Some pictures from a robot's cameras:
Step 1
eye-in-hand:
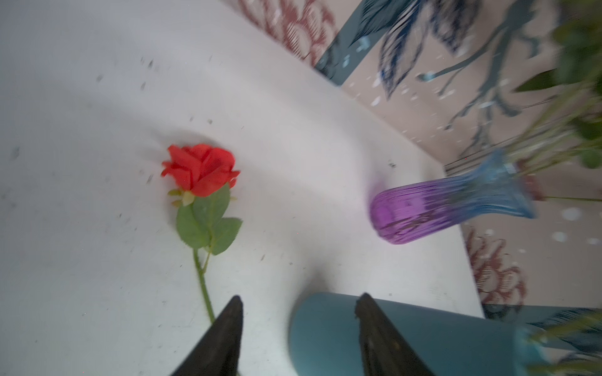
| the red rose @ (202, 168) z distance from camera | 0.230 meters |
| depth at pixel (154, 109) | 0.265 meters |
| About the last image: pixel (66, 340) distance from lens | 0.166 meters |
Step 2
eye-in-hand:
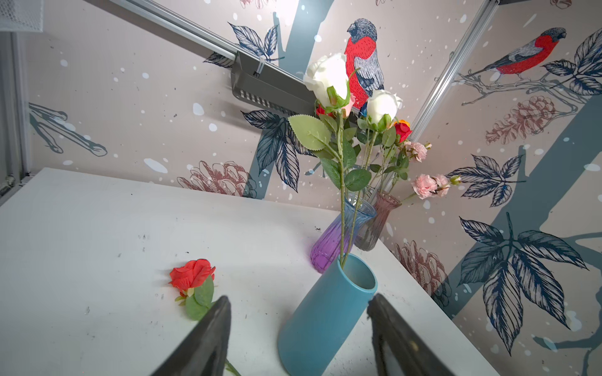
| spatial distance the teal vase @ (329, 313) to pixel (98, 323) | 0.351 meters |
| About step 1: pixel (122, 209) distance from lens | 0.213 meters |
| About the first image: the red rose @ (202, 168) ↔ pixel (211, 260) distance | 0.100 meters |
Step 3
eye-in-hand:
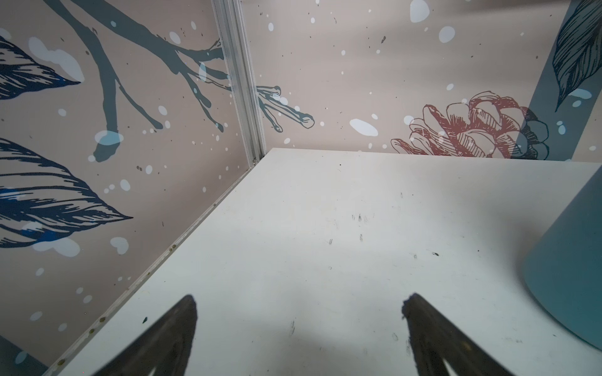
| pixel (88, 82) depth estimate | 0.246 meters |
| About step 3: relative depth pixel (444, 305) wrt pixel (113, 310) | -0.082 meters |
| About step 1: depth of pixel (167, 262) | 0.220 meters |
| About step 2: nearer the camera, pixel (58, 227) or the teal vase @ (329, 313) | the teal vase @ (329, 313) |
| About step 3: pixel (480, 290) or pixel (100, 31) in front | pixel (480, 290) |
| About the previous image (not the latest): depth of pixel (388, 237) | 1.003 meters |
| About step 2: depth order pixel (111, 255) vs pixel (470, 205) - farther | pixel (470, 205) |
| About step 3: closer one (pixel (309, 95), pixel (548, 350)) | pixel (548, 350) |
